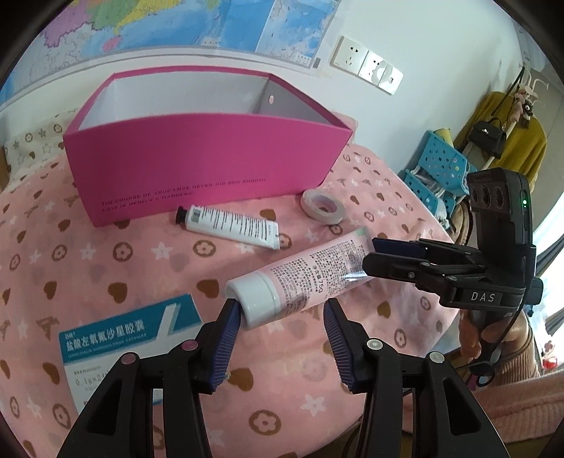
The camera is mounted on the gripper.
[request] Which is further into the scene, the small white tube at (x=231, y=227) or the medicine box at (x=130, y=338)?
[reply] the small white tube
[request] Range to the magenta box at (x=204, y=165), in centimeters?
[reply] around 17.7 centimeters
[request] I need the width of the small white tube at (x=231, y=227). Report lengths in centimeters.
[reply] around 2.6 centimeters
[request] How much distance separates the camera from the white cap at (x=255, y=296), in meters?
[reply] around 0.115 meters
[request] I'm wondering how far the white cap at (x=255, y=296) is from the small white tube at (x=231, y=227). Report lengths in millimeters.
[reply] around 95 millimeters
